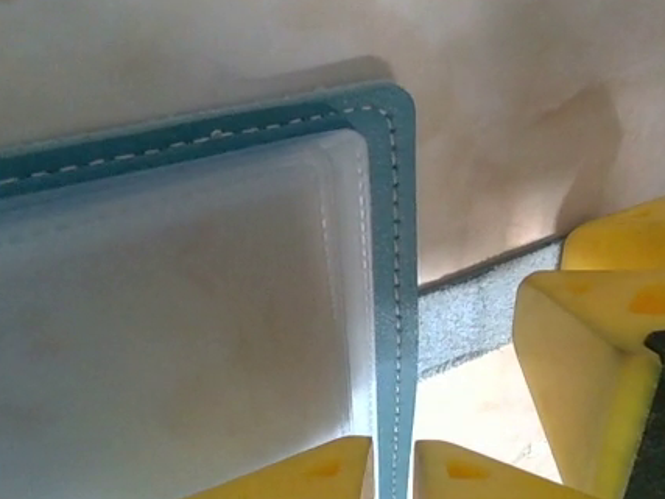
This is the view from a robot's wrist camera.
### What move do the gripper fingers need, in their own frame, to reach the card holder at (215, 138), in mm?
It's 23 mm to the left, 50 mm up and 6 mm forward.

